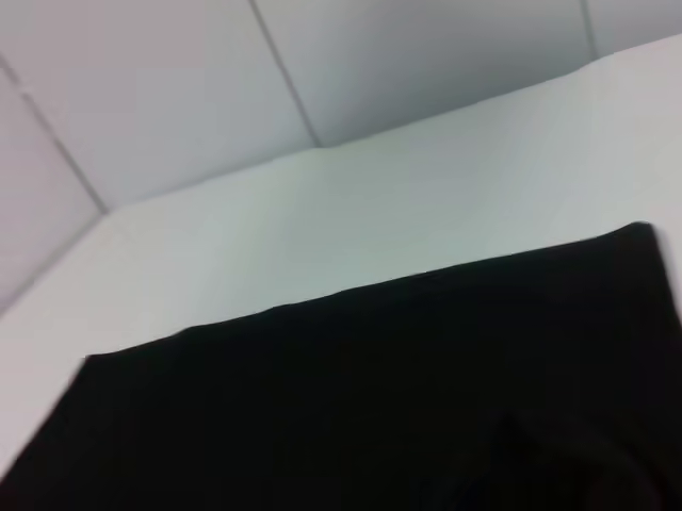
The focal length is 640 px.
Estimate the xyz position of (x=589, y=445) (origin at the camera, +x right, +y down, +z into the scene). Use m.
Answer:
(0.122, 0.094, 0.328)

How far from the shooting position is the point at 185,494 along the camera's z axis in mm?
418

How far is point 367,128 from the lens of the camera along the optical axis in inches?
35.25

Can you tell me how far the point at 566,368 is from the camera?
1.247ft

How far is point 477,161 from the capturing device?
2.223 feet

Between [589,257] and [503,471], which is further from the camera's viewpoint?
[589,257]

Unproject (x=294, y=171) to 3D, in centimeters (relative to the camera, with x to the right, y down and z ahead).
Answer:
(-7.2, -11.8, 88.8)

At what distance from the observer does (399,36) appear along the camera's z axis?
2.663ft

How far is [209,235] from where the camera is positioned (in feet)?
2.662

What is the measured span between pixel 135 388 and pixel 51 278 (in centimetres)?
44.7

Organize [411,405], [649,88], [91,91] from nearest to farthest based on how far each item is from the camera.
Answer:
1. [411,405]
2. [649,88]
3. [91,91]

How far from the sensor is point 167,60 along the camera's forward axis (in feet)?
2.943

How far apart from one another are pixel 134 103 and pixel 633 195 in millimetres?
715

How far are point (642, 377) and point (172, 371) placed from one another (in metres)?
0.377

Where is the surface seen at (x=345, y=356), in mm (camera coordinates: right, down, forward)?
(-1, 73, 478)

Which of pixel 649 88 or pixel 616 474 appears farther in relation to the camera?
pixel 649 88

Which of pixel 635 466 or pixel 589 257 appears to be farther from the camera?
pixel 589 257

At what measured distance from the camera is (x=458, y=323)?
1.499 feet

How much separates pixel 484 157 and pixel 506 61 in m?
0.194

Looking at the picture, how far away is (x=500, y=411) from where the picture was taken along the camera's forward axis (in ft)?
1.222

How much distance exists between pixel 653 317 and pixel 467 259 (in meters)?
0.166

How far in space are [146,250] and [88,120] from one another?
26.4 centimetres

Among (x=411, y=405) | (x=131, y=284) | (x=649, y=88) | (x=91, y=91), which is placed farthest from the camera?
(x=91, y=91)
